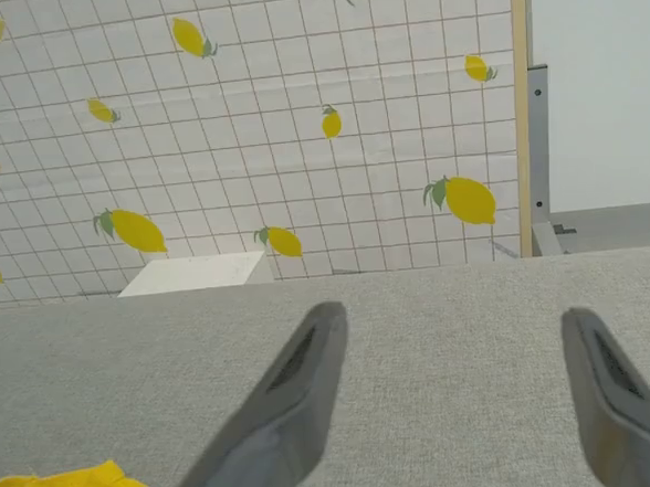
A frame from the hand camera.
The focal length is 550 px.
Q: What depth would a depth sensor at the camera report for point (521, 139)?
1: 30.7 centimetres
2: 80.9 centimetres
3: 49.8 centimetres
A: 2
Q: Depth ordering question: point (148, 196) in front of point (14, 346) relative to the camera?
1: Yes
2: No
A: 2
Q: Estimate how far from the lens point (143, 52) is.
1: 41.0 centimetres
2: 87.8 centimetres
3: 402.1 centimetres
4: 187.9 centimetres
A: 2
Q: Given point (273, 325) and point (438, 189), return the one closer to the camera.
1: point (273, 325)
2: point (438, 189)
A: 1
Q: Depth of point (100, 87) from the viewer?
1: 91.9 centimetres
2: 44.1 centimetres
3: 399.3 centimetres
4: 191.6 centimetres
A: 1
